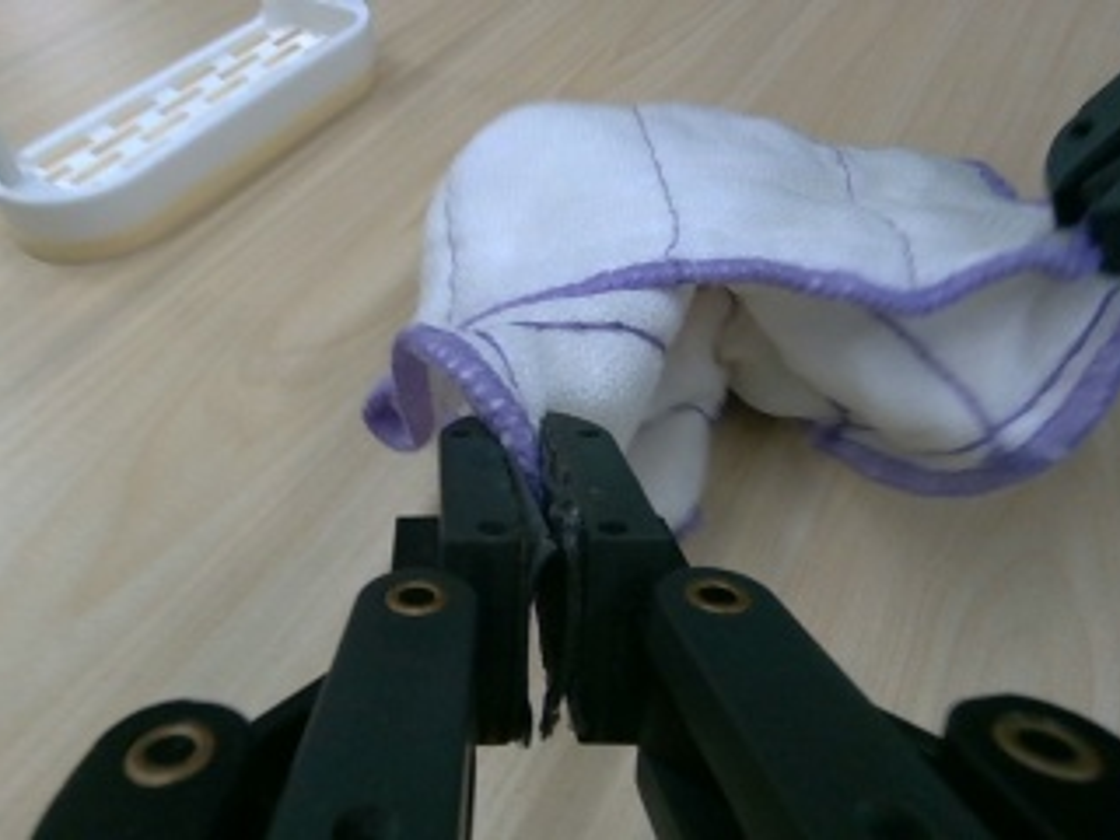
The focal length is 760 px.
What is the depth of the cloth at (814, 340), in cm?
14.0
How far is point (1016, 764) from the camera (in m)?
0.05
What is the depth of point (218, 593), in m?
0.18
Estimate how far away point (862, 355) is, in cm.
13.7
